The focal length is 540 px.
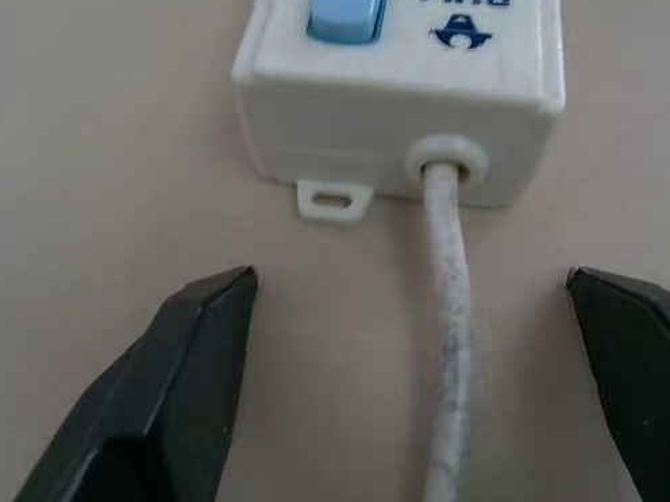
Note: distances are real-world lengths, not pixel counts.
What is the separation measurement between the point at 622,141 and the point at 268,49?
79mm

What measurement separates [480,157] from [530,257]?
2.4cm

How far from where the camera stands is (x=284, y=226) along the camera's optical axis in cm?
11.0

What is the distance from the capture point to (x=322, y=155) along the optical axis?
10.2 cm

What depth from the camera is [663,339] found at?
69 mm

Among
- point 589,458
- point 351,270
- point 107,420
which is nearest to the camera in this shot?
point 107,420

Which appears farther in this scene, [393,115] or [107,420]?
[393,115]

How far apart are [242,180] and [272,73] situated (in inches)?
1.21

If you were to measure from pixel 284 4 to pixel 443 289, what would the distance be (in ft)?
0.193

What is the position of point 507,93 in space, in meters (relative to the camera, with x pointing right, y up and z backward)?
(0.028, 0.026, -0.086)

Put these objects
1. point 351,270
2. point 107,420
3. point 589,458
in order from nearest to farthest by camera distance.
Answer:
point 107,420
point 589,458
point 351,270

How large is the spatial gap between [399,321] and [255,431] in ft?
0.105

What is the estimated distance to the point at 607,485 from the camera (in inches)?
3.24

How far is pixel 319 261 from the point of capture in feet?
0.349

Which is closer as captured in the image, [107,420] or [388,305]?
[107,420]

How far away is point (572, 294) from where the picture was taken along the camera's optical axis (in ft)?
0.327

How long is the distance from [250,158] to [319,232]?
2.4 cm

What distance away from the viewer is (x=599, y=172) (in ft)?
0.366

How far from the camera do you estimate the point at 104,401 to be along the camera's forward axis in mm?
64

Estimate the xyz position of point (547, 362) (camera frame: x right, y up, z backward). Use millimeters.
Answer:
(38, -20, -94)

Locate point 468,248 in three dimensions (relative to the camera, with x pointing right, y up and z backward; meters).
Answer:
(0.027, 0.000, -0.106)

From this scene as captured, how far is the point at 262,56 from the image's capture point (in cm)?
9.1
